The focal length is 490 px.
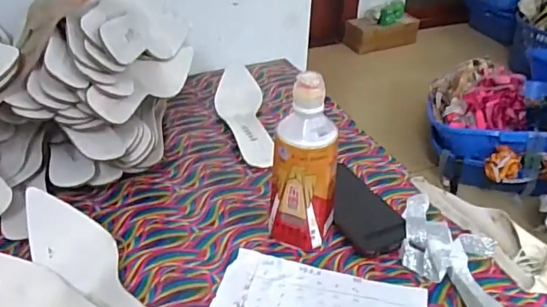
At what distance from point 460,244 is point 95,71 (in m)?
0.456

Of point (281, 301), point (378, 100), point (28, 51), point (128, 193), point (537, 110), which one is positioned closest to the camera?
point (281, 301)

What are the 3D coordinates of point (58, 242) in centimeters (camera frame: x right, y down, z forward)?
(-22.3, 9.2, 50.9)

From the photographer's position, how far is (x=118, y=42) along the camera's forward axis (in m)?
0.589

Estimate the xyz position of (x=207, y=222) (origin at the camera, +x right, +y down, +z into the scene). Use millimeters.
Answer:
(-81, 84, 597)

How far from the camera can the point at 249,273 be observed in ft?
1.716

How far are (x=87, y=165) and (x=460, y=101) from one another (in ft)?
5.020

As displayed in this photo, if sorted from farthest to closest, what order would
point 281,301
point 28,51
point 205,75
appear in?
1. point 205,75
2. point 28,51
3. point 281,301

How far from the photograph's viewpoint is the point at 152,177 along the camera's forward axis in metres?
0.677

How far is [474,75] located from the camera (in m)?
1.879

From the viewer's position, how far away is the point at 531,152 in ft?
5.392

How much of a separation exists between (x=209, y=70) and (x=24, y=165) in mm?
404

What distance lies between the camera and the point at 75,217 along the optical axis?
0.520 meters

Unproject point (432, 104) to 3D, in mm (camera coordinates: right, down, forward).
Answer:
(645, -200, 1989)

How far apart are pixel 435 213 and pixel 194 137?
37.1cm

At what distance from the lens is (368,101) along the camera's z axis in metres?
2.546

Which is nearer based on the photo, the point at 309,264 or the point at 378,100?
the point at 309,264

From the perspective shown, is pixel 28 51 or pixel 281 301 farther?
pixel 28 51

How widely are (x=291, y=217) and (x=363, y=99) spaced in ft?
6.946

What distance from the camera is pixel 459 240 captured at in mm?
544

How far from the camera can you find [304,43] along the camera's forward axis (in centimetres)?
102.4

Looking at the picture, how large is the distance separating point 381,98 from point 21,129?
214.5 centimetres

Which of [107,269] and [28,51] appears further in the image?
[28,51]
